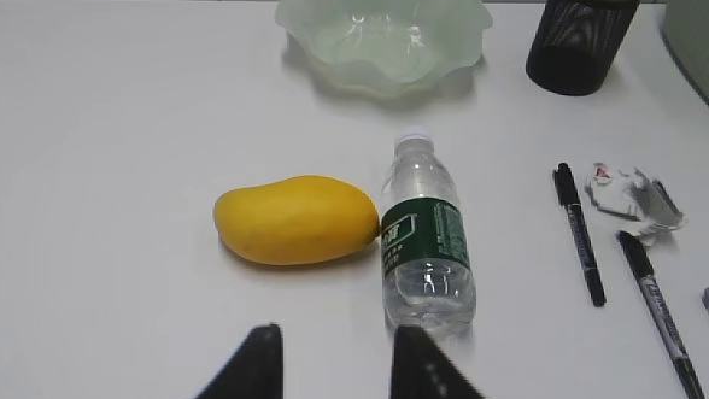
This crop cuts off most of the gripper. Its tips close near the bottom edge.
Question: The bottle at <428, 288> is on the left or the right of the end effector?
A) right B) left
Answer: A)

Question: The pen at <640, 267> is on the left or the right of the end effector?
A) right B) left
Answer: A)

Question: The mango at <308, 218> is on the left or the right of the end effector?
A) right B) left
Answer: B)

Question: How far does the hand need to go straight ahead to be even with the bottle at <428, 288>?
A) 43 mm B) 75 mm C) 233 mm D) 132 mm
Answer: C)

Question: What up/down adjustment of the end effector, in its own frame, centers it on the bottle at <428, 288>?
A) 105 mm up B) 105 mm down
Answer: B)

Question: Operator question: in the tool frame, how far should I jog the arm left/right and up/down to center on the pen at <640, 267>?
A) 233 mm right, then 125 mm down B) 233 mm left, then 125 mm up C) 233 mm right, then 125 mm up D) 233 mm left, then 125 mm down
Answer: A)

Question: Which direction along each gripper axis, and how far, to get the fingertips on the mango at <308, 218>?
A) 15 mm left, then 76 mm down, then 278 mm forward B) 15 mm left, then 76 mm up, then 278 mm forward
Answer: A)

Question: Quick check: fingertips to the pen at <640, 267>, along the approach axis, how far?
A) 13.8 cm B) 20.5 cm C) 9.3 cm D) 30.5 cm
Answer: D)

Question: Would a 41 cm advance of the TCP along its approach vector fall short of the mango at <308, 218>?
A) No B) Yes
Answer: A)

